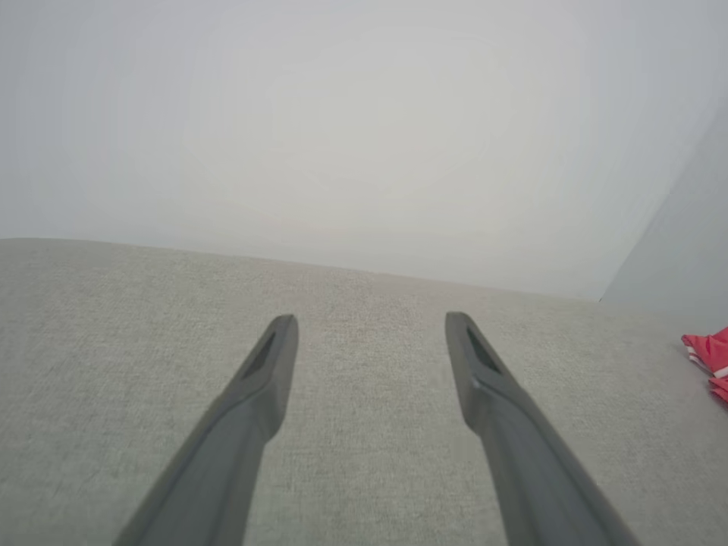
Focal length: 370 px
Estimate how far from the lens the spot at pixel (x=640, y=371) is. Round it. about 13 inches
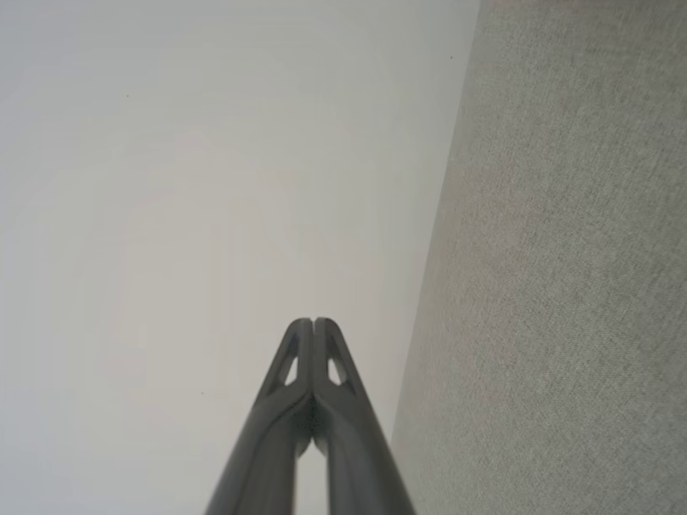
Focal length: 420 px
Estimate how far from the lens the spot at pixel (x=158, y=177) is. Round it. about 21 inches
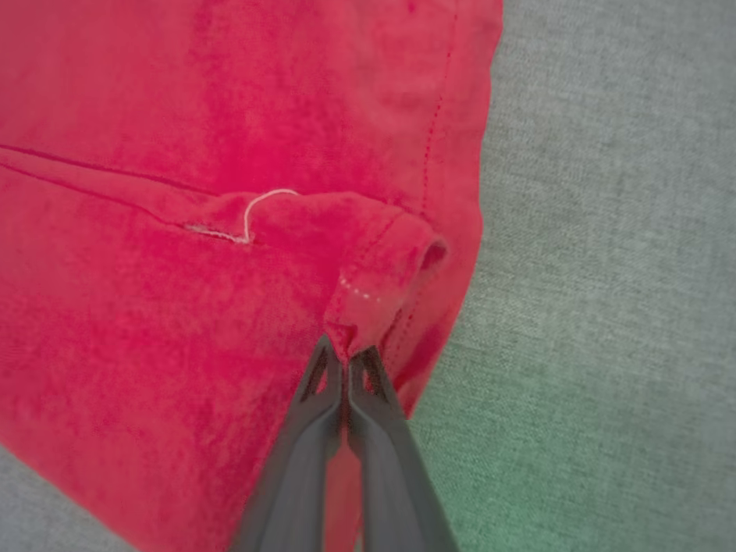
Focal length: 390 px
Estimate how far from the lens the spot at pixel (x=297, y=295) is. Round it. about 4 inches
